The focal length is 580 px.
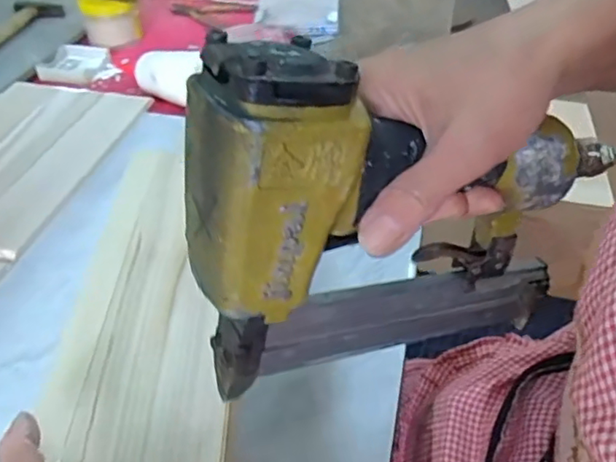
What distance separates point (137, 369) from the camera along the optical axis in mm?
320

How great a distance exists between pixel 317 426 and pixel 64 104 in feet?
1.58

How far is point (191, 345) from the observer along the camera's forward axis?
13.15 inches

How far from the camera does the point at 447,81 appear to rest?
245 millimetres

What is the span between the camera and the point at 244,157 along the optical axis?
19.7 cm

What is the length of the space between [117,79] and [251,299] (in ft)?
2.05

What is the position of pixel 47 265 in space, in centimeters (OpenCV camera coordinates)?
(-20.9, 2.8, 46.3)

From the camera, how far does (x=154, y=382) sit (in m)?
0.31

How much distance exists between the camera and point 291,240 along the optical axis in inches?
8.81

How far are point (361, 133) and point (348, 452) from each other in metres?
0.22

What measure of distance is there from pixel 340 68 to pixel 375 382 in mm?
242

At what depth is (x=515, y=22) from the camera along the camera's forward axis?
254mm

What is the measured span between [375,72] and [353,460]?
0.23 metres

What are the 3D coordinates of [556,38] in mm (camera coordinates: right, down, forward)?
(103, -80, 246)

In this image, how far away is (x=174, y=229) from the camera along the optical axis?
420mm

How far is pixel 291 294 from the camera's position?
241 mm

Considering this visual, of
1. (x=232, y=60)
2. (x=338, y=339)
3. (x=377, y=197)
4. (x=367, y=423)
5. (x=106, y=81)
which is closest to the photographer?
(x=232, y=60)

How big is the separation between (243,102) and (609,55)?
0.17 meters

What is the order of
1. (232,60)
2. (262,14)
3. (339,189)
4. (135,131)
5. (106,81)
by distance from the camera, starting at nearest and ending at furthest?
(232,60) < (339,189) < (135,131) < (106,81) < (262,14)

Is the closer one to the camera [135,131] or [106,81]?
[135,131]

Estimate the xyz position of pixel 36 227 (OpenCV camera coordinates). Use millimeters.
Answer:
(-233, -3, 496)

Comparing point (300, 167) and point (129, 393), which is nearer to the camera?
point (300, 167)

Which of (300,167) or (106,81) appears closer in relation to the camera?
(300,167)
